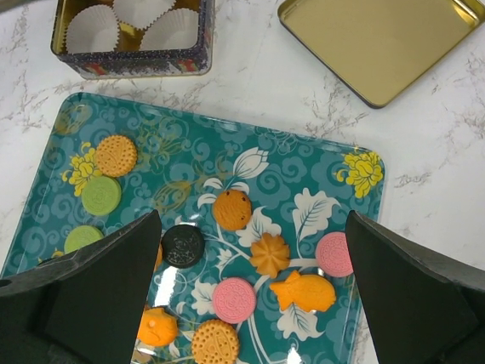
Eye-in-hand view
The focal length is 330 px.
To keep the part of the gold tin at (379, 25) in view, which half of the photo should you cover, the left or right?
Left.
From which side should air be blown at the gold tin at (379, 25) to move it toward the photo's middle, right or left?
Right.
